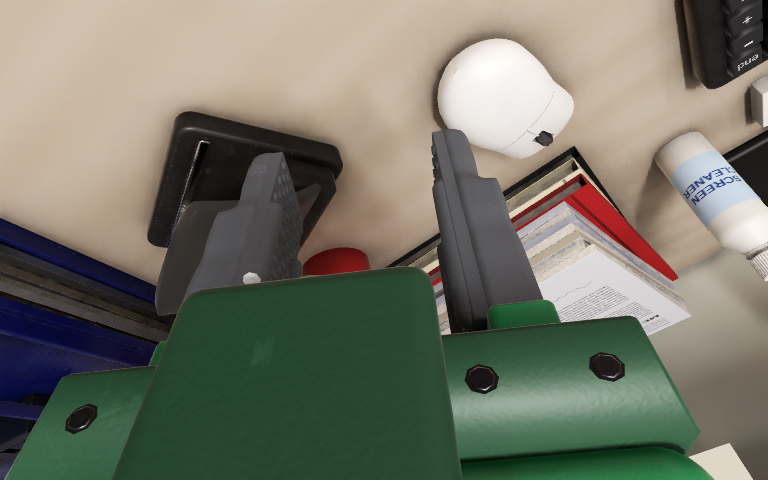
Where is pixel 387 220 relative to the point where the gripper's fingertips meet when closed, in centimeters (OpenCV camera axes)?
(1.0, 0.4, 24.1)

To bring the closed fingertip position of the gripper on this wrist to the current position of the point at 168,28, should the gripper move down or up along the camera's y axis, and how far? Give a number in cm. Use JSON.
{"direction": "up", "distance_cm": 8.2}

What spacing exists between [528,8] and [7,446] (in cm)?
47.6

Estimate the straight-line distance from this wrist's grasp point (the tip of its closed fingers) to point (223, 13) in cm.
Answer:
13.4

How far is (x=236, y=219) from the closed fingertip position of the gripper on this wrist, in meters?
0.049

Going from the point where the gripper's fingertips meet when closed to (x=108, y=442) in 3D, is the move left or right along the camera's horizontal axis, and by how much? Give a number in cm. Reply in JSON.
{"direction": "left", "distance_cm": 3.3}

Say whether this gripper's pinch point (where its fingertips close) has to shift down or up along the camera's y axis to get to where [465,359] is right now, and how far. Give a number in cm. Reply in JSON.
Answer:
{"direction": "down", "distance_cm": 3.9}

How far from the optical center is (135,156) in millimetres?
283

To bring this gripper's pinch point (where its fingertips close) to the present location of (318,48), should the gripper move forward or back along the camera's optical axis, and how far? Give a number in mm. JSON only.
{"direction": "forward", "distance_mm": 98}

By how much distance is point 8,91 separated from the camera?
0.233 meters

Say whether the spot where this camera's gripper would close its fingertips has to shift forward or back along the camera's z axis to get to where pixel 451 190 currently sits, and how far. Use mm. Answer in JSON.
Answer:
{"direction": "back", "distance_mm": 36}

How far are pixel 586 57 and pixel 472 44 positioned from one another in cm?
8.4

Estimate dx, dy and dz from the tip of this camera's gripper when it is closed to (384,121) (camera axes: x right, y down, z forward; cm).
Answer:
(0.7, -5.7, 15.1)

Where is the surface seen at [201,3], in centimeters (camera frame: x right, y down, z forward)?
(-8.6, -11.2, 22.2)

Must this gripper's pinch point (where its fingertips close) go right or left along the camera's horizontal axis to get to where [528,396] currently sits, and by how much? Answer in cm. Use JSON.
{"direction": "right", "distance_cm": 2.7}

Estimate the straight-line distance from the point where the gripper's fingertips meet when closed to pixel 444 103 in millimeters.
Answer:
139

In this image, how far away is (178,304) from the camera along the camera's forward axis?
295 mm

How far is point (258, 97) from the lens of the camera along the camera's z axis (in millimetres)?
270

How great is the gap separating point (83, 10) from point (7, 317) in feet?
0.596

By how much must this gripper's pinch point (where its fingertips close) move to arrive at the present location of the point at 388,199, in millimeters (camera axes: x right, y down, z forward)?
(10, -12, 218)
